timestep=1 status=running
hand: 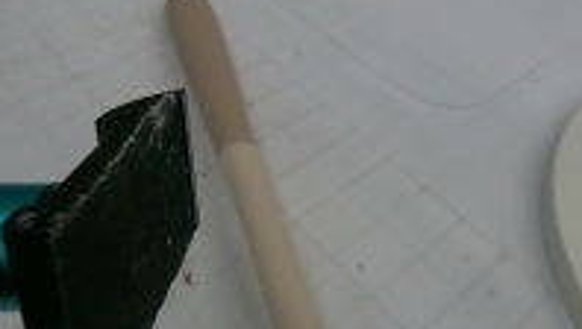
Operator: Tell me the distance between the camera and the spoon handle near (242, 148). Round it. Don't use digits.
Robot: ten inches
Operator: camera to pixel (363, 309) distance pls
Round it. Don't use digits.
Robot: eight inches
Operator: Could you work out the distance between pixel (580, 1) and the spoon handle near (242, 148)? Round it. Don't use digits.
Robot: eight inches
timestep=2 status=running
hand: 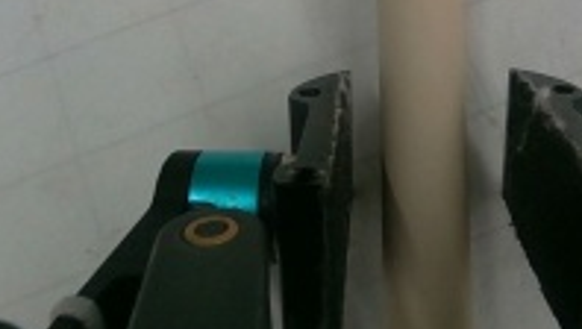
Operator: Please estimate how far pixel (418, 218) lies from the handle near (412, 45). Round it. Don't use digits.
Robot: one inch
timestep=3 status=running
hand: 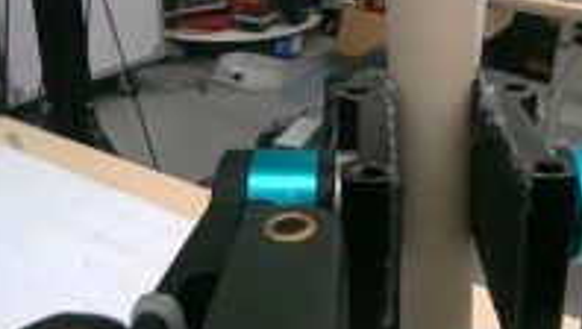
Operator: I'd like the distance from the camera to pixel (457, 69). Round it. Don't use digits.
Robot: four inches
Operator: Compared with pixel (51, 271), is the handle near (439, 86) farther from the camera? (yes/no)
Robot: no
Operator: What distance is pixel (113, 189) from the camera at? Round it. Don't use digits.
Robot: twenty-six inches
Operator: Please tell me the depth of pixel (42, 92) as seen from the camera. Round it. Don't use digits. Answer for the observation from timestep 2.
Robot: five inches
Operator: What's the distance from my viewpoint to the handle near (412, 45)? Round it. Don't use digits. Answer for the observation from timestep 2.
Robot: four inches
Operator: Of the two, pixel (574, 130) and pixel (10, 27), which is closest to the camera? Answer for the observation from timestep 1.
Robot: pixel (574, 130)
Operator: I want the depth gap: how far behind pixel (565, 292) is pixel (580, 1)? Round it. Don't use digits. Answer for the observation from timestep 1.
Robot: five inches
